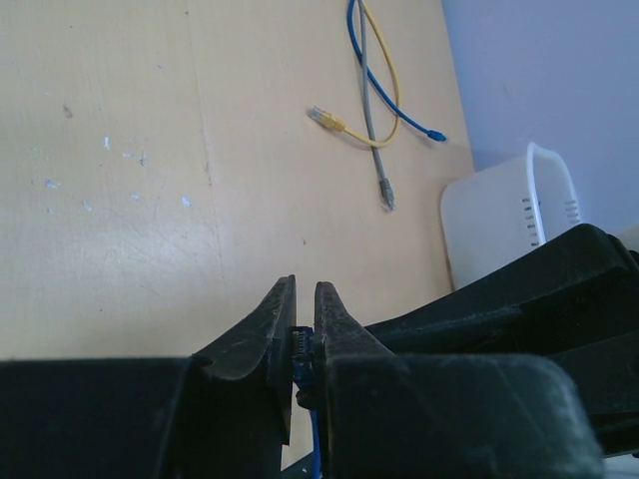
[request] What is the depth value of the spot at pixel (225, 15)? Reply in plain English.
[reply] 14.1 inches.
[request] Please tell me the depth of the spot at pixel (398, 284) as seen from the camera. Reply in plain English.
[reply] I'd estimate 19.4 inches.
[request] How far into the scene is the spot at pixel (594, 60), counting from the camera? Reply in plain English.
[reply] It's 25.2 inches away.
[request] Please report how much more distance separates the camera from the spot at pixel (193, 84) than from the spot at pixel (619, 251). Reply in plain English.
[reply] It's 7.5 inches deeper.
